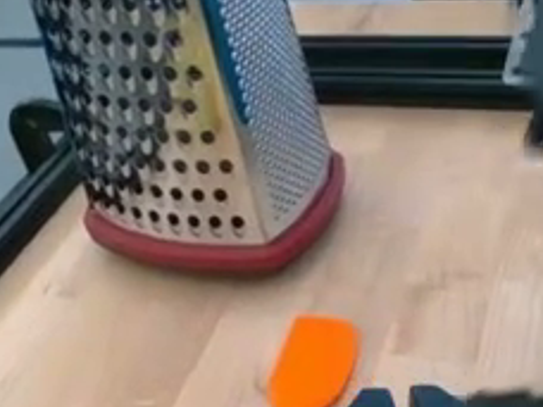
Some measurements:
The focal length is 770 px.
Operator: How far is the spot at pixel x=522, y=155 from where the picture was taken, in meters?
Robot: The spot at pixel x=522, y=155 is at a depth of 0.490 m.
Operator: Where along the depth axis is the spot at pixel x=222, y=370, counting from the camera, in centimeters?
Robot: In camera coordinates, the spot at pixel x=222, y=370 has a depth of 39.5 cm.
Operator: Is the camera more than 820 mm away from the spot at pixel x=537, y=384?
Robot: Nope.
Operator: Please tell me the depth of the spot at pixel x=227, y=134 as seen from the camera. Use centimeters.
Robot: Measured from the camera, the spot at pixel x=227, y=134 is 39.6 cm away.
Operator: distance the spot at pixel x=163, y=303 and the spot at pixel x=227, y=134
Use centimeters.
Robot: The actual distance between the spot at pixel x=163, y=303 and the spot at pixel x=227, y=134 is close to 11.2 cm.
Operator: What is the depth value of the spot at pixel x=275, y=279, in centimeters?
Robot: The camera sees the spot at pixel x=275, y=279 at a depth of 44.2 cm.
